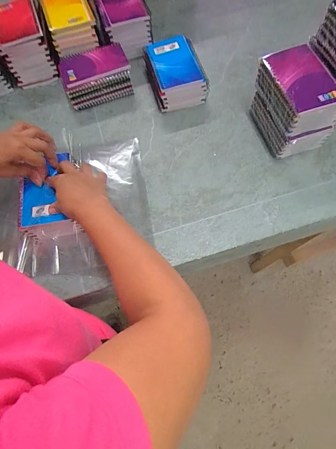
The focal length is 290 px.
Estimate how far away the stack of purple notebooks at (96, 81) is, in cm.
62.2
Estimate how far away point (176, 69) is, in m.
0.570
